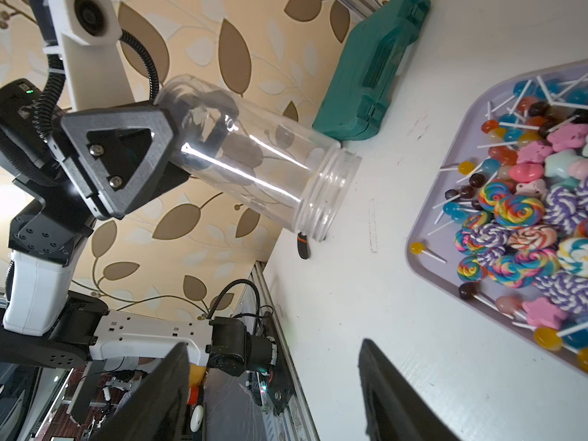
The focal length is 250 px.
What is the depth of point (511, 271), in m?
0.213
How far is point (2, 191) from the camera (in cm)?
60.4
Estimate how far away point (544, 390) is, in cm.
18.2
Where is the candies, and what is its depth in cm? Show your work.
Pixel: (538, 214)
Edge pixels: (519, 195), (519, 227)
Apparent size = 227 - 195 = 32 px
Actual size ≈ 2.6 cm
Distance from the camera = focal length · actual size / apparent size = 250 · 2.6 / 32 = 20.3 cm
